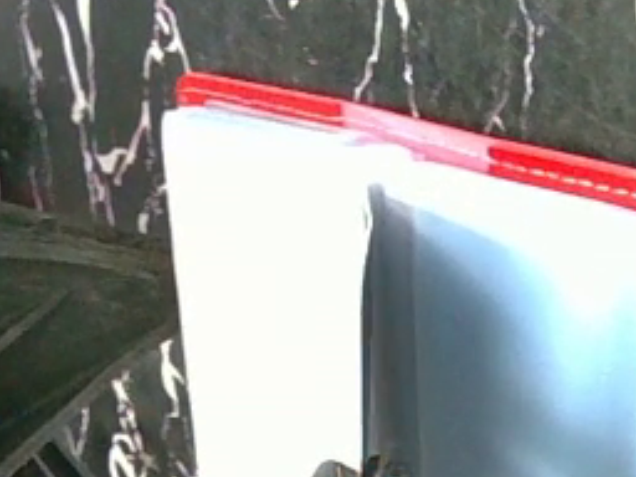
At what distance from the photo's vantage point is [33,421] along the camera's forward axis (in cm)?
23.6

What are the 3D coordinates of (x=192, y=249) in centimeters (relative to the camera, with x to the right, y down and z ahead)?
(-2.3, 0.3, 20.9)

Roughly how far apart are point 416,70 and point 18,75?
204 mm

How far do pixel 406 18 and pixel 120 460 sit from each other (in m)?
0.22

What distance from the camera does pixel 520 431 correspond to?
0.503ft

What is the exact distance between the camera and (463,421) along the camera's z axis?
0.16 metres

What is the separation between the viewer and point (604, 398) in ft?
0.46

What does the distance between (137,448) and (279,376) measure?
5.98 inches

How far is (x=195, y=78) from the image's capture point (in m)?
0.24

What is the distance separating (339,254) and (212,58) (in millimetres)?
75

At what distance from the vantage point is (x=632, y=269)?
0.13 meters

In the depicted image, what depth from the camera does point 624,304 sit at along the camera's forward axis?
0.14m

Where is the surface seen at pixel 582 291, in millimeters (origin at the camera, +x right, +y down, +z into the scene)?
(35, 7, 141)

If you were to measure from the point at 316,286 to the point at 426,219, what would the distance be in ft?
0.09

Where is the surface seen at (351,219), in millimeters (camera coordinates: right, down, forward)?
(6, -3, 174)

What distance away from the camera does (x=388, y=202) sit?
0.563 ft

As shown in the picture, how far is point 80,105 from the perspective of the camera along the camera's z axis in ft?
1.01

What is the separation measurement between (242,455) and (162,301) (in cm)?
4.8
